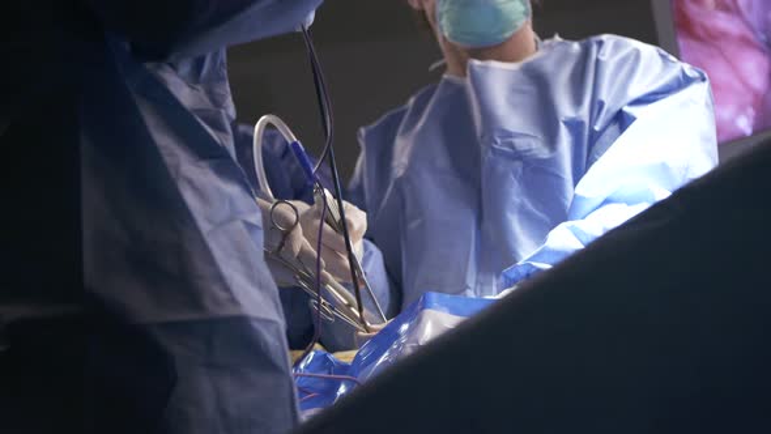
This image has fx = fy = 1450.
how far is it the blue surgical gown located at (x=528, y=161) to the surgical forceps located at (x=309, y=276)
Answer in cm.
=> Straight line: 47.3 cm.
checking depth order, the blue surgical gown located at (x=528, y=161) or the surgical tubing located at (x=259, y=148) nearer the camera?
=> The surgical tubing is nearer.
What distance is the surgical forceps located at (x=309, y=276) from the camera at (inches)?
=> I'd estimate 71.0 in.
